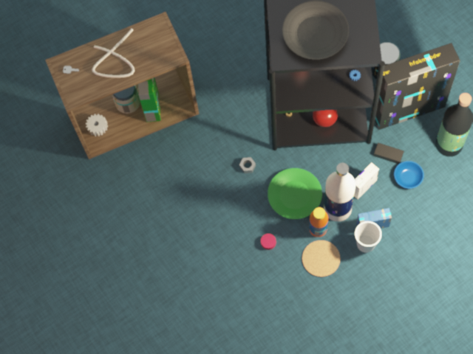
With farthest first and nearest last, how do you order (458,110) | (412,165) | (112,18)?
(112,18), (412,165), (458,110)

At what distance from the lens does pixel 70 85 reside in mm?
2777

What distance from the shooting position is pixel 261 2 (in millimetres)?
3212

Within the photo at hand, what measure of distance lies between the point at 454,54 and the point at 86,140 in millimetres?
1042

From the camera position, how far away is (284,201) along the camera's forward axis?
2982 millimetres

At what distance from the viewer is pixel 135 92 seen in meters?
3.027

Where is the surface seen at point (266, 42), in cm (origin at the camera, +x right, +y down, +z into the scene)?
(8.0, -36.1, 290.6)

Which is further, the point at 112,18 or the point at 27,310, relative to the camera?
the point at 112,18

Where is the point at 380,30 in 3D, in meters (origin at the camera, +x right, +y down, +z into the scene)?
(0.420, -0.427, 3.160)

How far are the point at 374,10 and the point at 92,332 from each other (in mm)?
1114

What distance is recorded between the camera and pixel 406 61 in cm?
279.8

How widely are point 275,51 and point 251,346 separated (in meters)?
0.786

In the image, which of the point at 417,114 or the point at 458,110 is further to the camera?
the point at 417,114

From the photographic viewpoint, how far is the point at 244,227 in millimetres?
2965

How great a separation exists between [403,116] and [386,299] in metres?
0.519

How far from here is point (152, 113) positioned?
9.927 ft

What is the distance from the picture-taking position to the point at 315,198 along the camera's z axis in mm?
2972
